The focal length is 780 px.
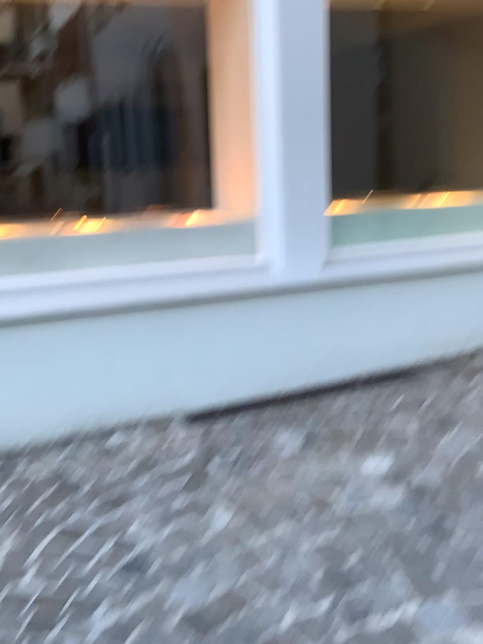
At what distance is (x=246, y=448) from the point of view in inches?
110

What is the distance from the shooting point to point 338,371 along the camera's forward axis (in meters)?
3.29

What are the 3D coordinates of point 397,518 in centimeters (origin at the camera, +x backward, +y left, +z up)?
(-221, -43, -54)

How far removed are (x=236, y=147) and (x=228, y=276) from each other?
610mm

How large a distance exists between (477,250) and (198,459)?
162cm

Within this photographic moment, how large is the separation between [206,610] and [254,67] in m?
2.10

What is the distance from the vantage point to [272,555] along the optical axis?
212cm

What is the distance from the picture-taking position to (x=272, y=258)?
125 inches

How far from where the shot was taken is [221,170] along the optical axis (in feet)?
10.9

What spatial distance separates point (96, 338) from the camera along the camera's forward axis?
295 centimetres

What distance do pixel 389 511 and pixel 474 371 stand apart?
110 centimetres

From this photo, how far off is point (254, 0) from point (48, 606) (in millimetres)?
2321

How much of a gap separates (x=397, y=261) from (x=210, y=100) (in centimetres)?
107

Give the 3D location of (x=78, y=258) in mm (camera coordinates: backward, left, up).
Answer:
(-2910, 612, 240)

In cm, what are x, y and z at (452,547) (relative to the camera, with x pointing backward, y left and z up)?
(-208, -55, -59)

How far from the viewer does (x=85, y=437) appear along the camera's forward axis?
2.88 m

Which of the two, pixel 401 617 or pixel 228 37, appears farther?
pixel 228 37

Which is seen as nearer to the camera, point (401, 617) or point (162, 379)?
point (401, 617)

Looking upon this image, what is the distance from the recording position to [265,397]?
10.6 ft

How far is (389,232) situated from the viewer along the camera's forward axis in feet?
10.9
